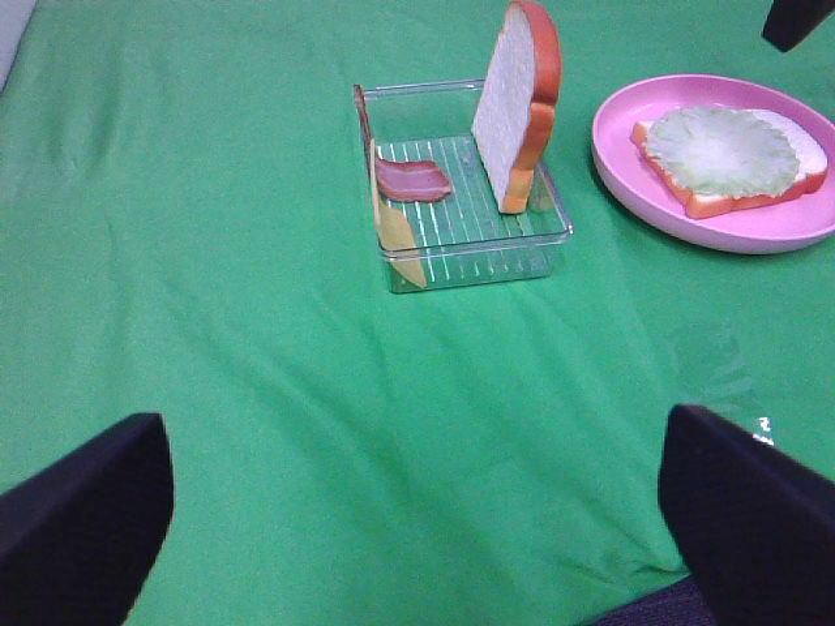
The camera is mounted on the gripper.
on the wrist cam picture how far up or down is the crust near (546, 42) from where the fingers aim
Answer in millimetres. 70 up
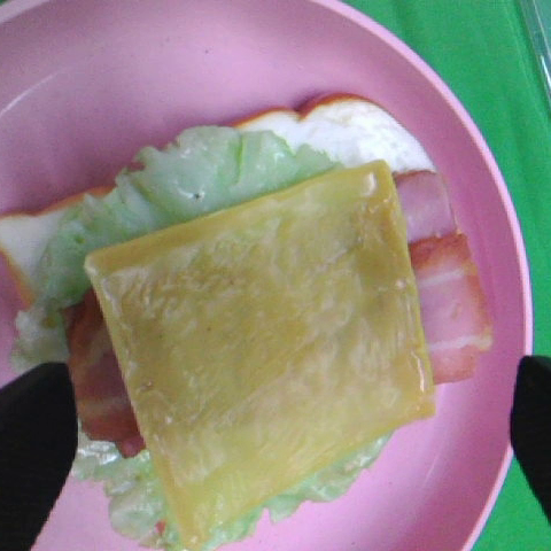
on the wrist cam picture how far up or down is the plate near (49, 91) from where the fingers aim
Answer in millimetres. 58 up
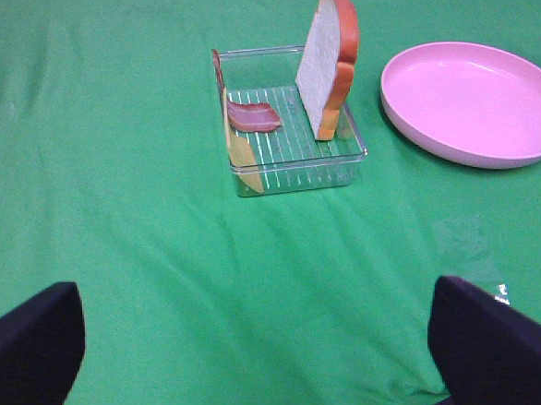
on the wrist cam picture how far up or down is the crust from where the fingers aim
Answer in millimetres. 77 up
